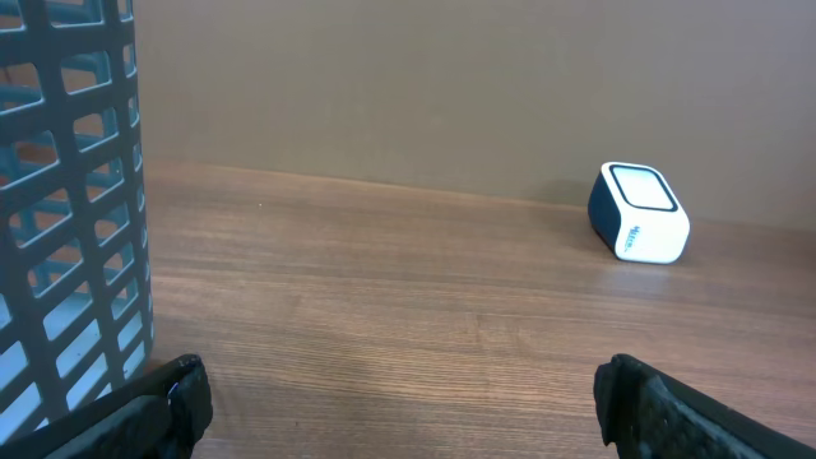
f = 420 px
how much further forward from fingertips to the grey plastic basket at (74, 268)
(in inches) Use a full sentence. Answer: Along the gripper's pointing direction, the grey plastic basket lies ahead of the fingertips by 3.1 in.
To center the gripper on the grey plastic basket, go left or right? Use a full sentence. Answer: To reach the grey plastic basket, the hand has to go left.
